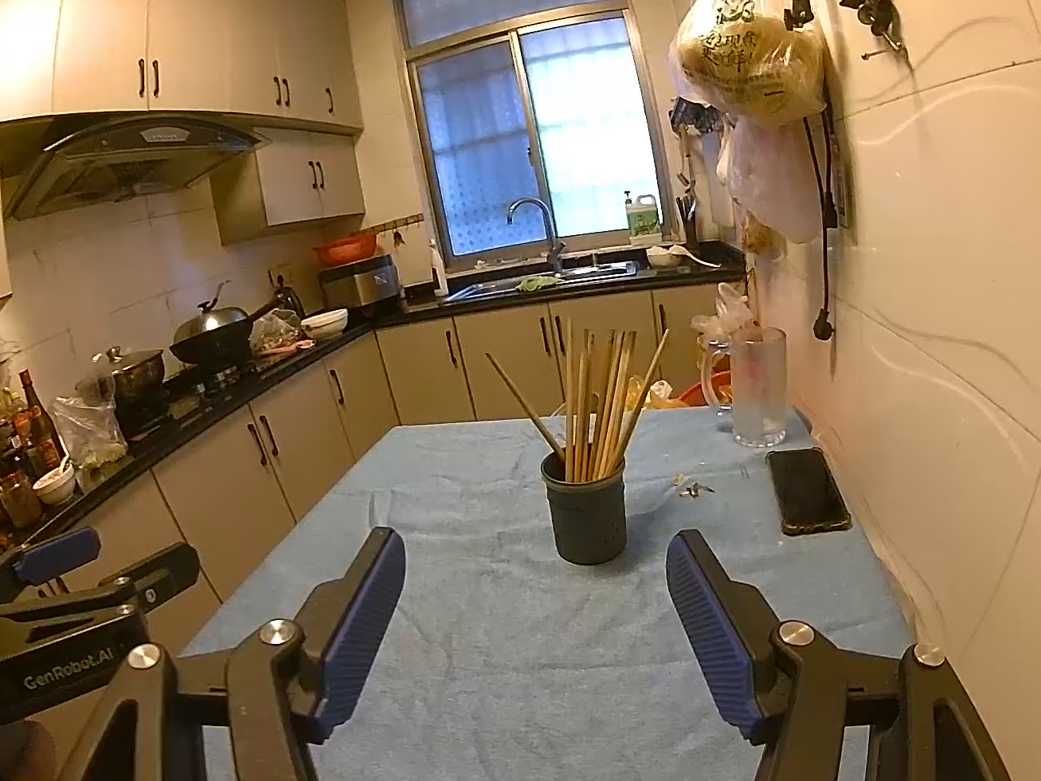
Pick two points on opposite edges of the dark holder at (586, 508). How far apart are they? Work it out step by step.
Actual size ≈ 7.3 cm
Edge pixels: (550, 510), (625, 506)
Apparent size = √((625 − 550)² + (510 − 506)²) = 75 px
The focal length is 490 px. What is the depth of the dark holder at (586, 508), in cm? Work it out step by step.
Distance from the camera = focal length × actual size ÷ apparent size = 490 × 7.3 ÷ 75 = 47.7 cm
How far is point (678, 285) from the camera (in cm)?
156.7
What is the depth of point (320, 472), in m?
1.524
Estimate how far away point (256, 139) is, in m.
1.290
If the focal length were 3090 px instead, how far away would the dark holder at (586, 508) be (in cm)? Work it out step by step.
Distance from the camera = focal length × actual size ÷ apparent size = 3090 × 7.3 ÷ 75 = 300.8 cm
